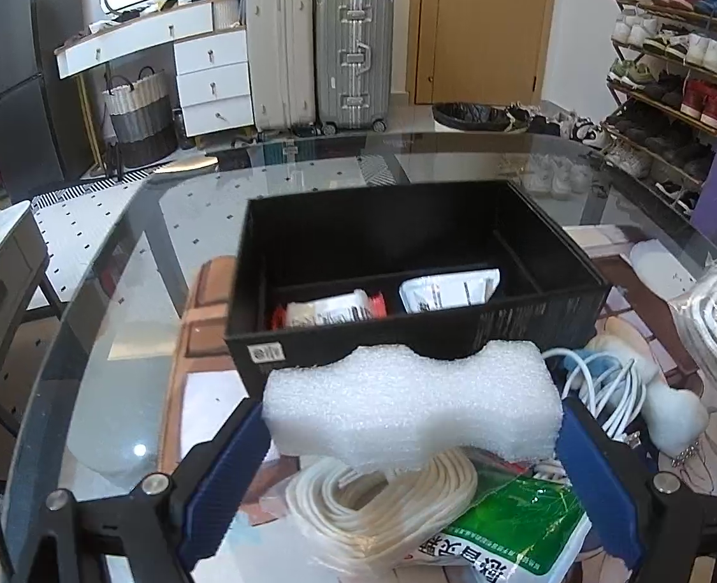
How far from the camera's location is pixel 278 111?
1.698 metres

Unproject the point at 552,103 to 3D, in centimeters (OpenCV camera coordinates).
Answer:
(125.1, -127.1, 215.2)

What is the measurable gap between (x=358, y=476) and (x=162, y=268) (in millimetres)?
256

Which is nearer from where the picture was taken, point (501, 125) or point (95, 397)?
point (95, 397)

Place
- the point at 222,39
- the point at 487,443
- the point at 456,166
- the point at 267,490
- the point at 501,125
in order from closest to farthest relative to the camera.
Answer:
the point at 487,443 < the point at 267,490 < the point at 456,166 < the point at 501,125 < the point at 222,39

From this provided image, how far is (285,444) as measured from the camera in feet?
0.375

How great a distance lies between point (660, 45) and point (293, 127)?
167.8 centimetres

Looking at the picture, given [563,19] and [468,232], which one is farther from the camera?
[563,19]

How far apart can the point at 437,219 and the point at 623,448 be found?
8.04 inches

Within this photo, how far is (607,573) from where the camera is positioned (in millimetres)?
119

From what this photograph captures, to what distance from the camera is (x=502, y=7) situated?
1.824 m

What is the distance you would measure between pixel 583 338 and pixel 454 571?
0.135 meters

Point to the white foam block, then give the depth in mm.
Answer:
[412, 409], 108 mm

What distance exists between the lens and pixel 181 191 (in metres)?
0.436

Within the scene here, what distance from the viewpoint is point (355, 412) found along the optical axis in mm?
109

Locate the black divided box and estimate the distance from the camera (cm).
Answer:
(362, 231), 25.7 cm

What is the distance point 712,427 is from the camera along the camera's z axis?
0.164 metres

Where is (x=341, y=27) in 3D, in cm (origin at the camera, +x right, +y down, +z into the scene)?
(-11.6, -116.1, 144.8)

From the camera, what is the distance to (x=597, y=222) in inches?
13.87
